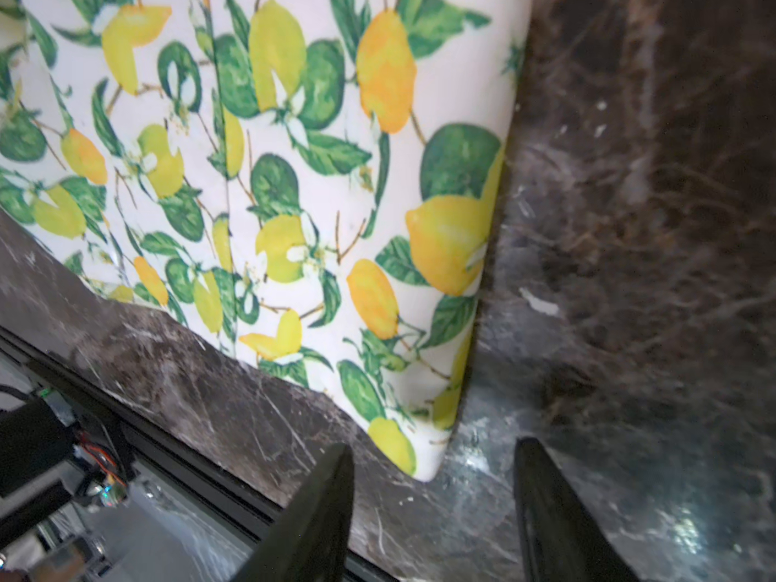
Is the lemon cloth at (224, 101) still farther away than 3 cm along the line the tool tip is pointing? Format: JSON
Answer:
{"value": true}
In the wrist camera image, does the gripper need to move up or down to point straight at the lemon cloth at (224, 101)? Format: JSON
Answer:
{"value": "up"}
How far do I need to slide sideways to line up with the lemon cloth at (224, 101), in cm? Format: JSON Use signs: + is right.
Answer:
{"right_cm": -6.6}
